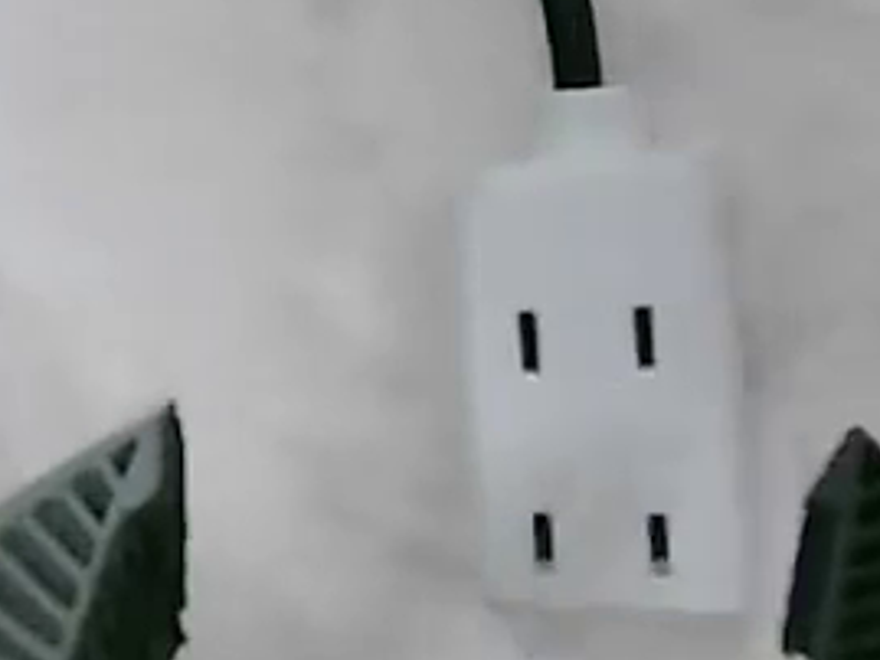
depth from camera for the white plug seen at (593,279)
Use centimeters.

15.3 centimeters

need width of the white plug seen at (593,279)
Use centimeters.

2.7 centimeters

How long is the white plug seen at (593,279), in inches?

2.2 inches

